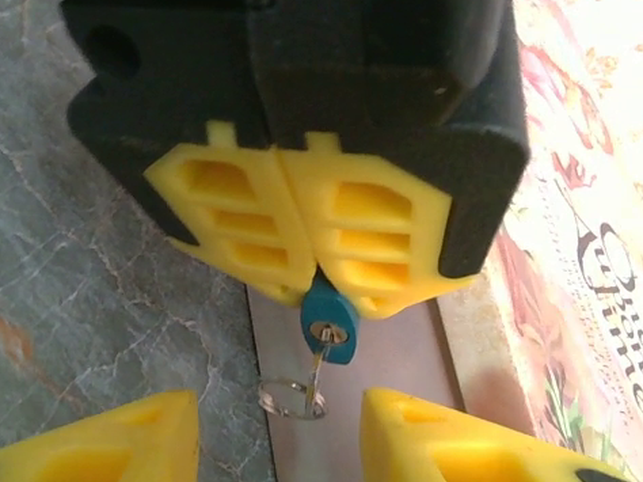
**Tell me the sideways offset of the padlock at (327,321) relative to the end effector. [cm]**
right 0.9

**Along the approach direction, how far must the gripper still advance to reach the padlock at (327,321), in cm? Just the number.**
1.3

